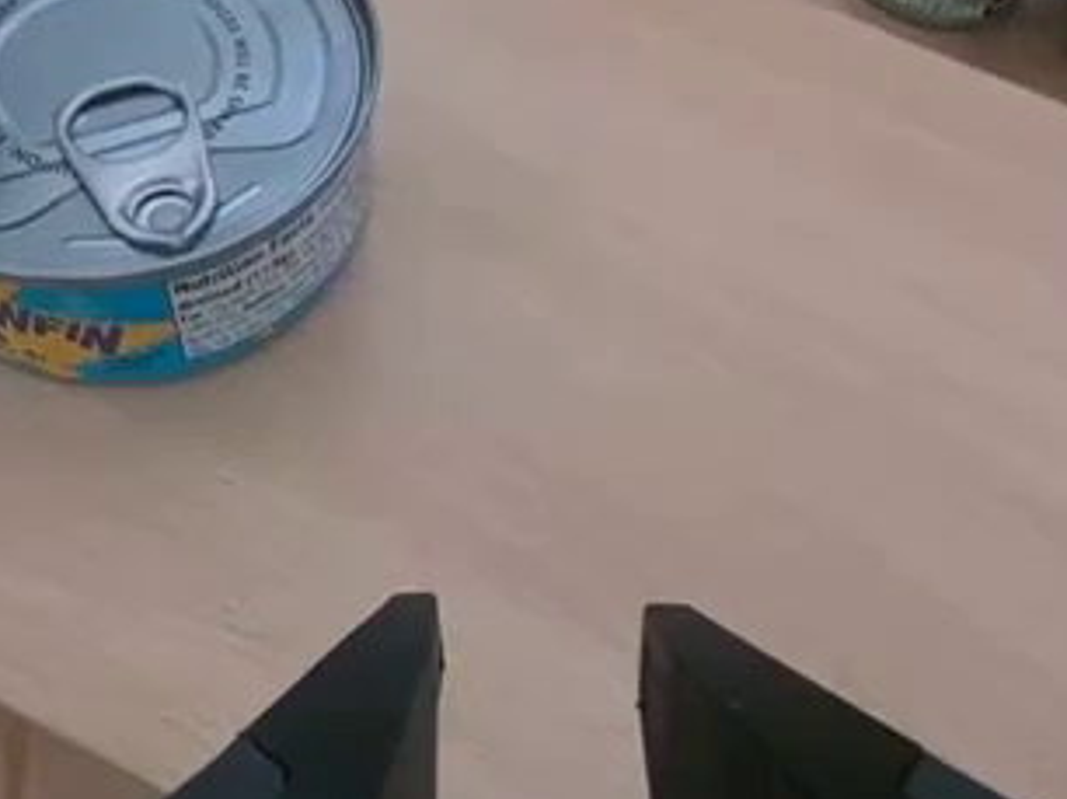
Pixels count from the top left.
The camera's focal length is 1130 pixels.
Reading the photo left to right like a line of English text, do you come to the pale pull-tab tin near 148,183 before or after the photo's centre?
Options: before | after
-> before
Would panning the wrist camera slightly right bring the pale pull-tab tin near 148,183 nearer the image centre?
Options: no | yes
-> no
